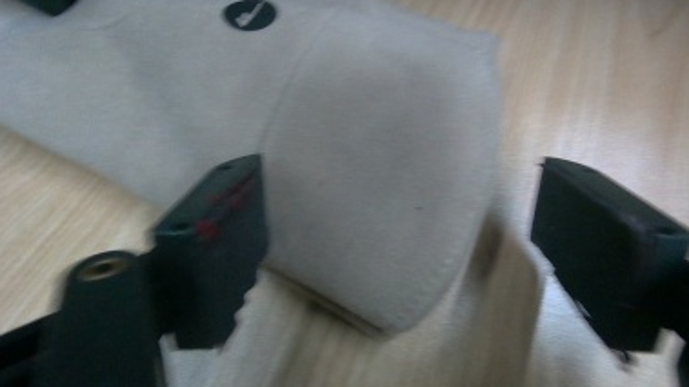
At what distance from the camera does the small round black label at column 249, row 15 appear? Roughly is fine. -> Somewhere near 4 inches.
